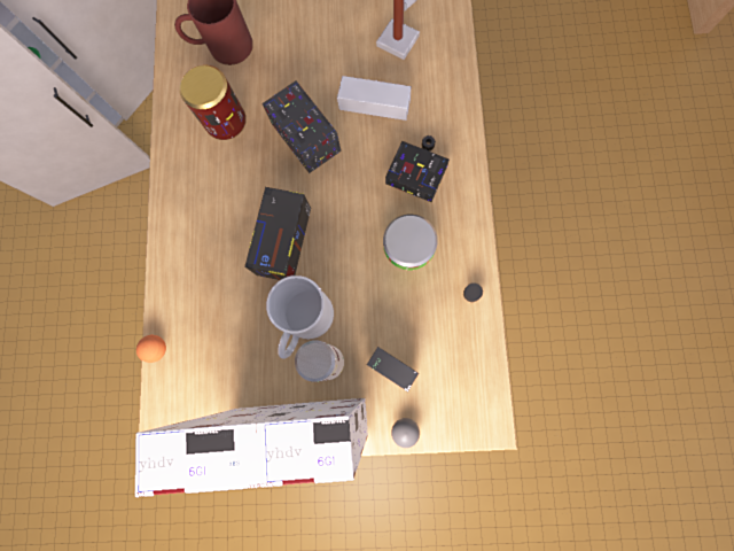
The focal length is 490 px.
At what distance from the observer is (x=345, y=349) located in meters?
0.761

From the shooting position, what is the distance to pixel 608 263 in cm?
165.6

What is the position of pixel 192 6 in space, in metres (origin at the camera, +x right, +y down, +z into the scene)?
(-0.284, -0.437, 0.789)

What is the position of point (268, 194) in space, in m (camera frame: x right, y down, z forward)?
(-0.150, -0.124, 0.744)

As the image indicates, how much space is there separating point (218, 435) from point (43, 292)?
1.634 metres

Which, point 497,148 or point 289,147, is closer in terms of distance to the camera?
point 289,147

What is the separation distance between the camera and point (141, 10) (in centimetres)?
161.6

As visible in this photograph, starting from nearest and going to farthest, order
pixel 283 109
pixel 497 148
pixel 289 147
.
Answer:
pixel 283 109 < pixel 289 147 < pixel 497 148

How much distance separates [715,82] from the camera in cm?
176.4

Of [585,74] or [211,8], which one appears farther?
[585,74]

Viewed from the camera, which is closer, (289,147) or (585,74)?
(289,147)

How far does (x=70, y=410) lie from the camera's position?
5.395 ft

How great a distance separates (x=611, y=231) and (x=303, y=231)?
4.280 ft

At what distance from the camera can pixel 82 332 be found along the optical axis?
1695mm

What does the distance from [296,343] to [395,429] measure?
193 mm

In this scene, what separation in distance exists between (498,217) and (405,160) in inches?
39.49

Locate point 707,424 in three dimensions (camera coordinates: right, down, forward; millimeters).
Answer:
(1080, 472, 1543)

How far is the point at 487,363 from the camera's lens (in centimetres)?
74.7

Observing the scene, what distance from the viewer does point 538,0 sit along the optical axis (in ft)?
6.110

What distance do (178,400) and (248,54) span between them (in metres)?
0.603

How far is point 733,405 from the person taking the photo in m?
1.549

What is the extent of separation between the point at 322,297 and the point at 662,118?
65.74 inches

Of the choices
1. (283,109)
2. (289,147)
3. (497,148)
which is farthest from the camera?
(497,148)
